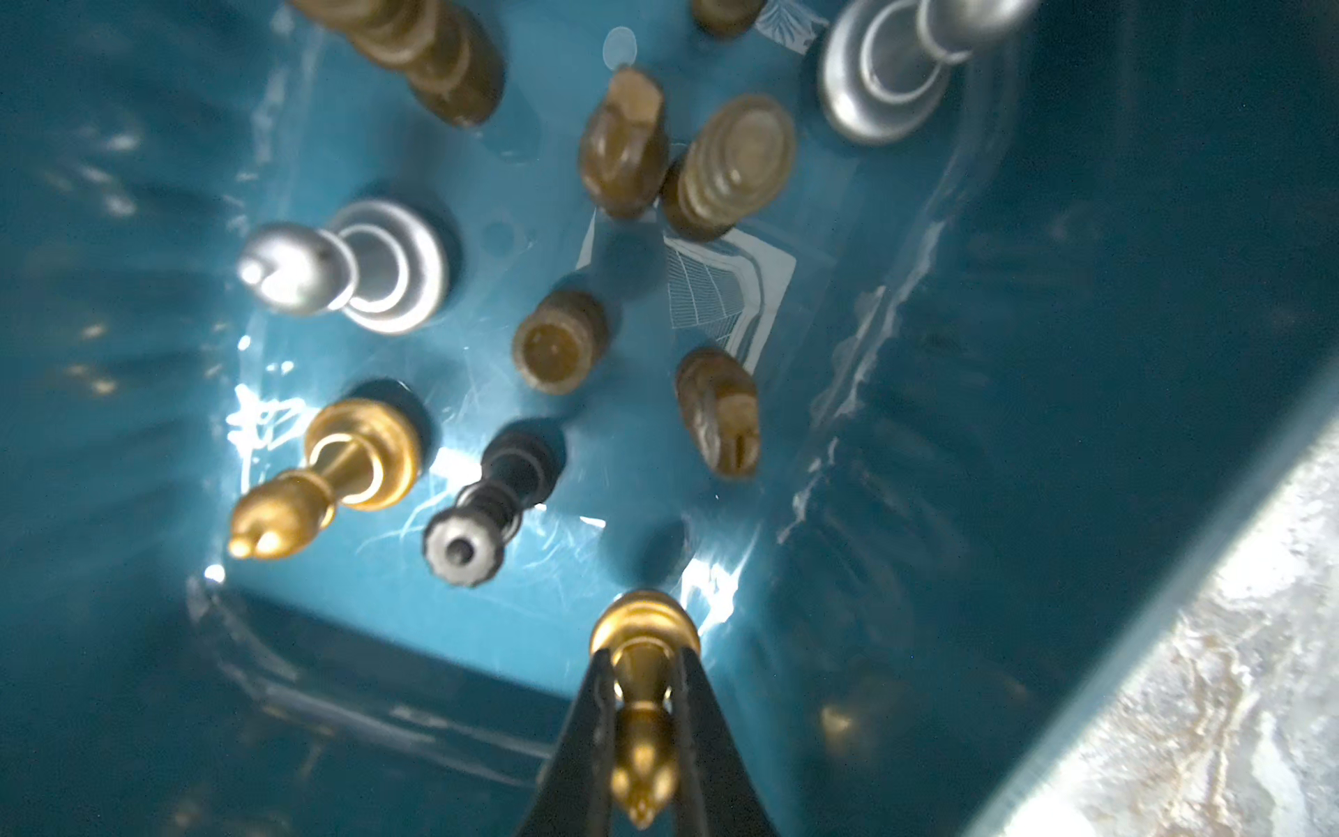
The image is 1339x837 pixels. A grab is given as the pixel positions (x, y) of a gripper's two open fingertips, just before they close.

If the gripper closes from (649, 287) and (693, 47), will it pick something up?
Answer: Yes

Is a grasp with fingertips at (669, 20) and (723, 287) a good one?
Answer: Yes

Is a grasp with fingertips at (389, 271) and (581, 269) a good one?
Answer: No

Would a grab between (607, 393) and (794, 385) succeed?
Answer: Yes

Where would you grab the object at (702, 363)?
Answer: [[630, 391], [771, 390]]

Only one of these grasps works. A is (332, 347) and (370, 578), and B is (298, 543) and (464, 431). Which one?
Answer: A

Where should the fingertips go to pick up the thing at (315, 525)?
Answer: [[264, 435], [434, 474]]

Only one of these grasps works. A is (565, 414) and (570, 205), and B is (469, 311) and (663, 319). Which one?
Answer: B

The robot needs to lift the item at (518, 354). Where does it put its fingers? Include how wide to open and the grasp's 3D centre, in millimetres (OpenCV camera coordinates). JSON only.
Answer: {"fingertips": [[497, 275], [631, 383]], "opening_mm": 35, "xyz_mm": [-18, -16, 101]}

